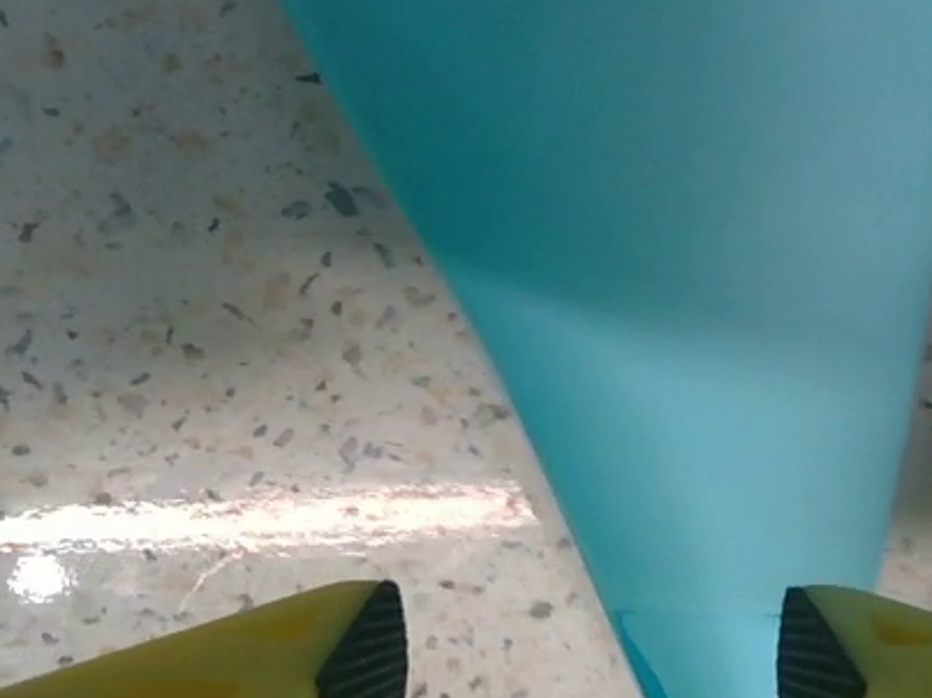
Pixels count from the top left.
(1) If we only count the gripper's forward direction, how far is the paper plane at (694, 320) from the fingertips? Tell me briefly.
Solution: 5.4 cm in the pointing direction.
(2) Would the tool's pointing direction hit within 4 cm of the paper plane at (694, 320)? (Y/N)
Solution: Y
